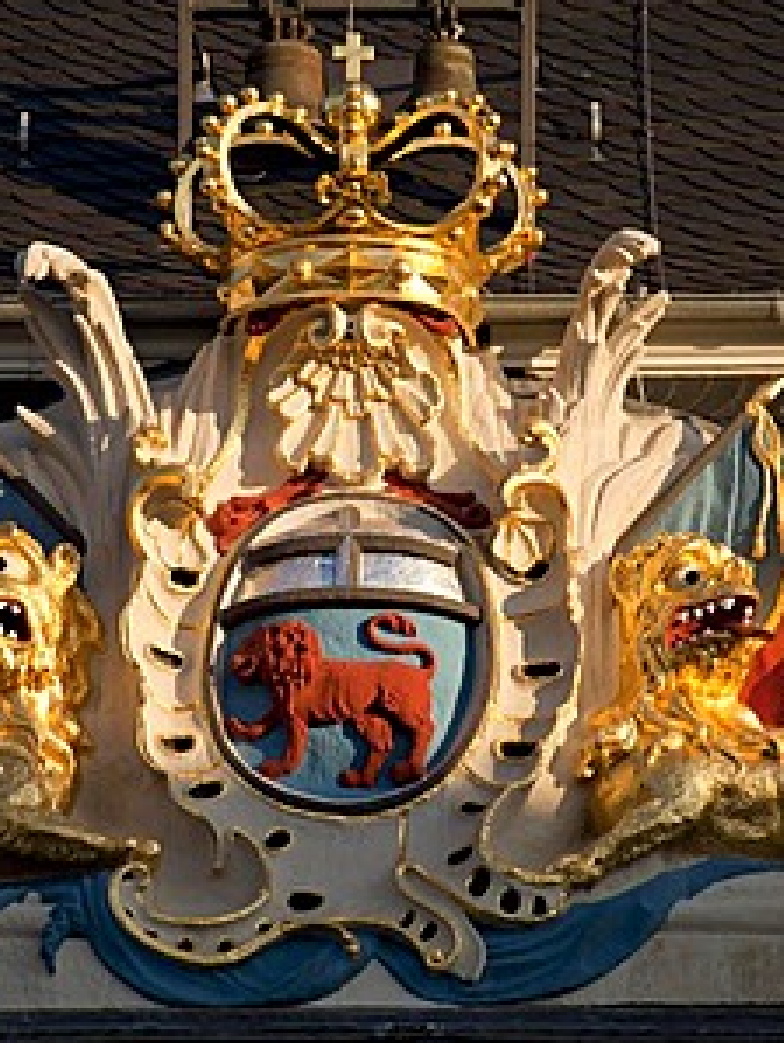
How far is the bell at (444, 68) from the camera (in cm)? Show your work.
Opposite edges: (414, 68), (477, 68)
True size ≈ 23.1 cm
Size in pixels = 477 − 414 = 63 px
Focal length ≈ 8430 px
Depth = focal length × true size / size in pixels = 8430 × 23.1 / 63 = 3091.0 cm
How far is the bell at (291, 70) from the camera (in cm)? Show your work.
Opposite edges: (246, 74), (325, 74)
True size ≈ 29.3 cm
Size in pixels = 325 − 246 = 79 px
Depth = focal length × true size / size in pixels = 8430 × 29.3 / 79 = 3126.6 cm
